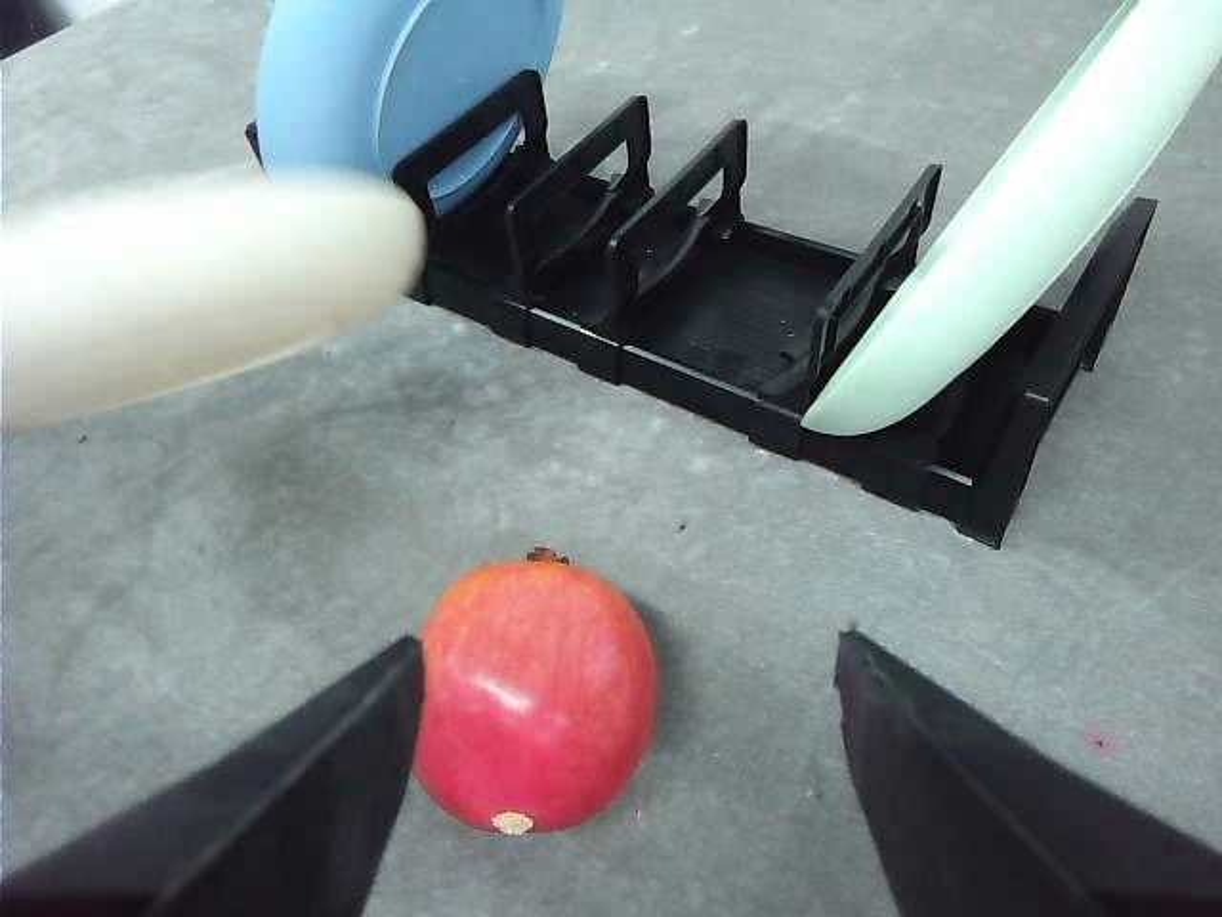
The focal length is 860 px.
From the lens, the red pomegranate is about 0.24 m away.
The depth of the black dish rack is 0.42 m.
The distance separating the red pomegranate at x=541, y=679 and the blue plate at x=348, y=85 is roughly 0.25 m.
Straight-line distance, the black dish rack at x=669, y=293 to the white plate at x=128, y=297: 0.23 m.
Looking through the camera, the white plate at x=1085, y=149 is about 0.21 m away.
